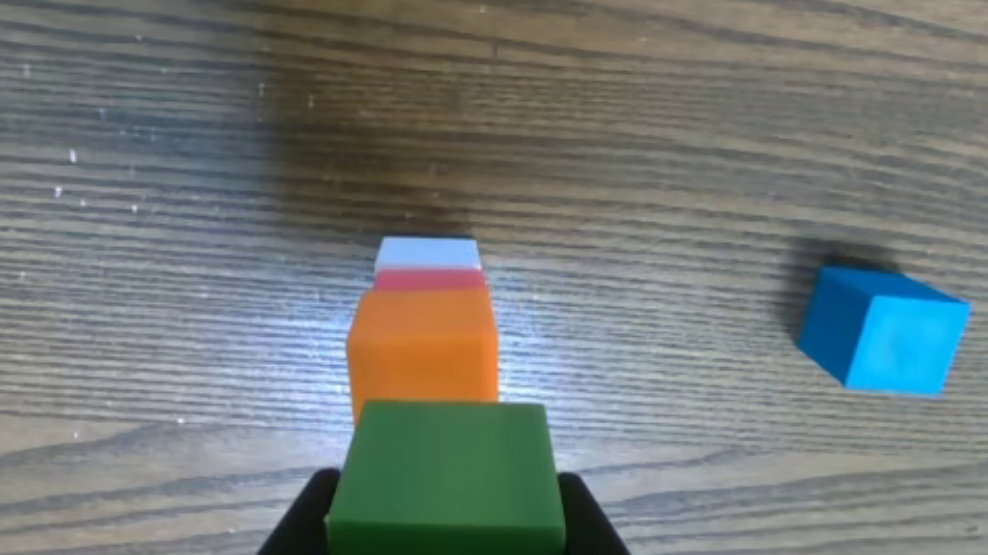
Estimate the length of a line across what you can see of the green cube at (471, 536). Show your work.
True size ≈ 2.8 cm
Edge pixels: (328, 536), (564, 536)
Size in pixels = 564 - 328 = 236 px
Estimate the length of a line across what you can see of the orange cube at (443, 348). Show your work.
True size ≈ 2.6 cm
Edge pixels: (349, 358), (498, 343)
Size in pixels = √((498 - 349)² + (358 - 343)²) = 150 px
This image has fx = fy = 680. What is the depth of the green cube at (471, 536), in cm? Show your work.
Distance from the camera = focal length · true size / size in pixels = 680 · 2.8 / 236 = 8.1 cm
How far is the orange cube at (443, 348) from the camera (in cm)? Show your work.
Distance from the camera = focal length · true size / size in pixels = 680 · 2.6 / 150 = 11.8 cm
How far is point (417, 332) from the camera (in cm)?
11.9
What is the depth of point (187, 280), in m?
0.191
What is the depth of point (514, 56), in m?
0.173
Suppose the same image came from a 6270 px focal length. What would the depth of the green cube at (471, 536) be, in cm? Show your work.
Distance from the camera = focal length · true size / size in pixels = 6270 · 2.8 / 236 = 74.4 cm
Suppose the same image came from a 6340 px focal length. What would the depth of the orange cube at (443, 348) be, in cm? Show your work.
Distance from the camera = focal length · true size / size in pixels = 6340 · 2.6 / 150 = 109.9 cm
